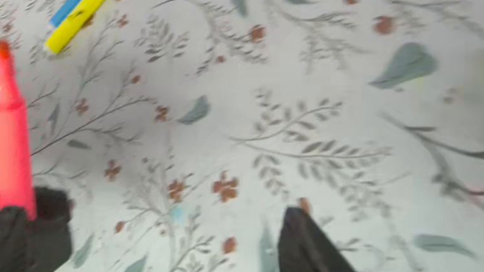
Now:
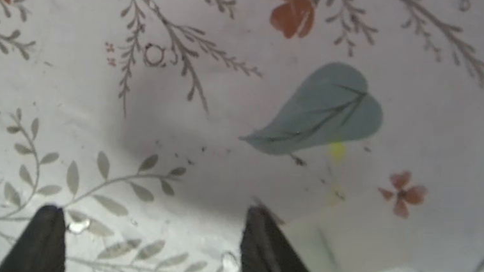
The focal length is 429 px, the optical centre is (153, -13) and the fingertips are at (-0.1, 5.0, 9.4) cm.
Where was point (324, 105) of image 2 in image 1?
[407, 61]
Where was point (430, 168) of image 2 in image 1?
[468, 83]
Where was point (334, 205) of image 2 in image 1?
[421, 109]
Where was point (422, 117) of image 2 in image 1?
[458, 59]
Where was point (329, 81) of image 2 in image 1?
[407, 51]
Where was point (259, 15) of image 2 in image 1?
[369, 28]
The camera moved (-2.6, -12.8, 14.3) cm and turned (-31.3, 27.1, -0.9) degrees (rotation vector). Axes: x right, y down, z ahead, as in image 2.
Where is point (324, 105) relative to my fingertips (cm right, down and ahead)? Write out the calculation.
Same point in image 1: (407, 61)
Lens distortion: small
Corrected for the turn = (407, 61) rotated by (31.3, -27.1, 0.9) degrees = (183, -178)
Disparity in y = -178 − 105 = -283 px
Pixels from centre = -178 − (-13) = -165 px
Depth = (focal length × move down − pixels from centre × move ahead) ÷ disparity = (429 × (-12.8) − (-165) × 14.3) ÷ (-283) = (-5491.2 − (-2359.5)) ÷ (-283) = -3131.7 ÷ (-283) = 11.1 cm
Right of the camera ≈ 4.4 cm
Down from the camera ≈ 2.9 cm
Offset = (right, down, depth) − fingertips = (4.4, 2.9, 11.1) − (-0.1, 5.0, 9.4) = (4.5, -2.1, 1.7) cm
Is that point where the fingertips would close? no
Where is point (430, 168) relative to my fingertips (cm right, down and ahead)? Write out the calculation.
Same point in image 1: (468, 83)
Lens distortion: small
Corrected for the turn = (468, 83) rotated by (31.3, -27.1, 0.9) degrees = (224, -155)
Disparity in y = -155 − 168 = -323 px
Pixels from centre = -155 − (-13) = -142 px
Depth = (focal length × move down − pixels from centre × move ahead) ÷ disparity = (429 × (-12.8) − (-142) × 14.3) ÷ (-323) = (-5491.2 − (-2030.6)) ÷ (-323) = -3460.6 ÷ (-323) = 10.7 cm
Right of the camera ≈ 6.9 cm
Down from the camera ≈ 4.3 cm
Offset = (right, down, depth) − fingertips = (6.9, 4.3, 10.7) − (-0.1, 5.0, 9.4) = (7.0, -0.7, 1.3) cm
Is that point where the fingertips would close? no
